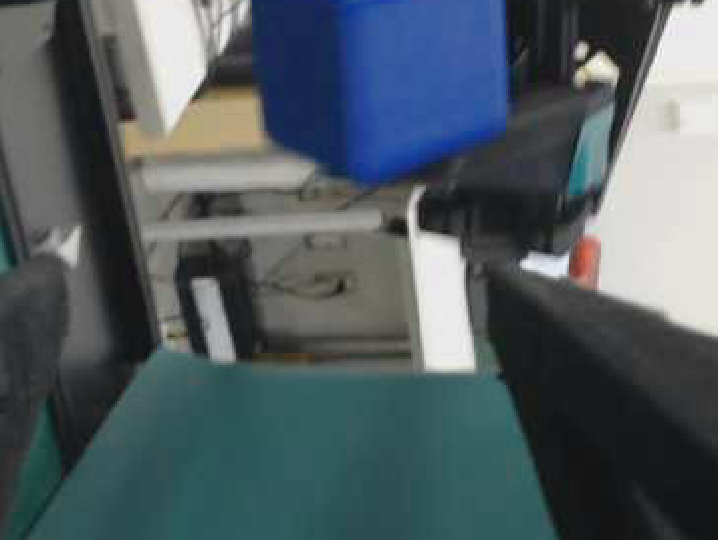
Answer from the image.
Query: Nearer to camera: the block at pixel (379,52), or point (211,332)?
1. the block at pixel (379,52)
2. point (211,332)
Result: 1. the block at pixel (379,52)
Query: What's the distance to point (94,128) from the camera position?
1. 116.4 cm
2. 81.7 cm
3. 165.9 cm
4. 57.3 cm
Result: 2. 81.7 cm
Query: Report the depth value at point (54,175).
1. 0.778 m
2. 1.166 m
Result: 1. 0.778 m
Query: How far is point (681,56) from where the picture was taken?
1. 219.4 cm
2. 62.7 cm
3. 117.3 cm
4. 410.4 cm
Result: 1. 219.4 cm
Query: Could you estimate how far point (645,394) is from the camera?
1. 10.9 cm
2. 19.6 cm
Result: 1. 10.9 cm
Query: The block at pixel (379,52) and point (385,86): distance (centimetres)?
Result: 0.7 cm
